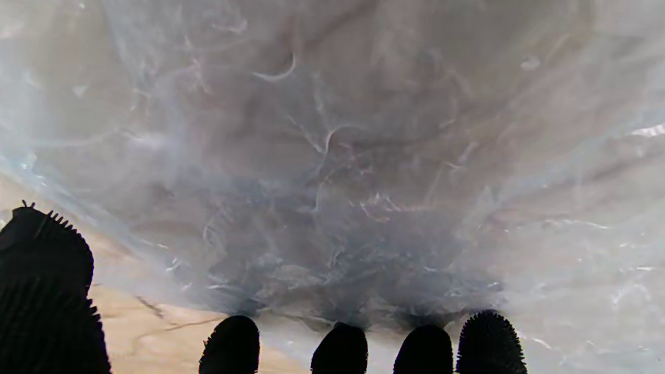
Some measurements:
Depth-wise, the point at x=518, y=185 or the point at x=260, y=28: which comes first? The point at x=260, y=28.
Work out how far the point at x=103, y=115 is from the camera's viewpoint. Around 8.7 cm.
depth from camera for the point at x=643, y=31 Around 6.8 cm.
